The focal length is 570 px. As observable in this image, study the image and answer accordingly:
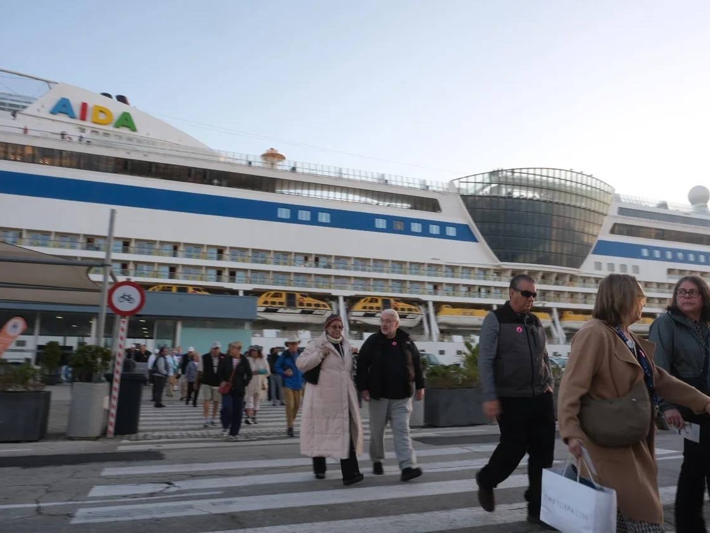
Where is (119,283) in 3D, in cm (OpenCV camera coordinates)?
(-372, 27, 894)

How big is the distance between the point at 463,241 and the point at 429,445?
35708mm

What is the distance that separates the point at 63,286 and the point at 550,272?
40113mm

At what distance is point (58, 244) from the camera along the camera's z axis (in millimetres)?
32562

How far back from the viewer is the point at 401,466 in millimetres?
5168

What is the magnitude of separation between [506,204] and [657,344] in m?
42.5

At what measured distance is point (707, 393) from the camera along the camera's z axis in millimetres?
3379

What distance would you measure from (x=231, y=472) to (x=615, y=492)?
4.13 metres

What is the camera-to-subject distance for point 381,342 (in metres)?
5.42

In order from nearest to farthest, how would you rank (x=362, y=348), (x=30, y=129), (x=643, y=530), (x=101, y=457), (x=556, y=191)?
(x=643, y=530), (x=362, y=348), (x=101, y=457), (x=30, y=129), (x=556, y=191)

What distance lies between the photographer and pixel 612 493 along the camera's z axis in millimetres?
2289

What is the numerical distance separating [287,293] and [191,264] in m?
6.10

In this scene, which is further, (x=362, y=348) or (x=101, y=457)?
(x=101, y=457)

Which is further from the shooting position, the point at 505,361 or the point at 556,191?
the point at 556,191

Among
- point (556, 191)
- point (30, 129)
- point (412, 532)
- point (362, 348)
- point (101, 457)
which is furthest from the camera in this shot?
point (556, 191)

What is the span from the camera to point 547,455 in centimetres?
390

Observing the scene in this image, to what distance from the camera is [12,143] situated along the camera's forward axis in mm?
33062

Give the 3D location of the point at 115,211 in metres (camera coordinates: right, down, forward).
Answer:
(-4.26, -0.97, 10.04)

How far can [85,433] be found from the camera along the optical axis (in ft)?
25.8

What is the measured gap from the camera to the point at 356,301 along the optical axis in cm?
3812

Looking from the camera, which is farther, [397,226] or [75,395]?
[397,226]

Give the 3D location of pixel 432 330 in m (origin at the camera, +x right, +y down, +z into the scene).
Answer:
(5.35, 4.47, 39.28)

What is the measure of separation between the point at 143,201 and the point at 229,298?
11.0 metres
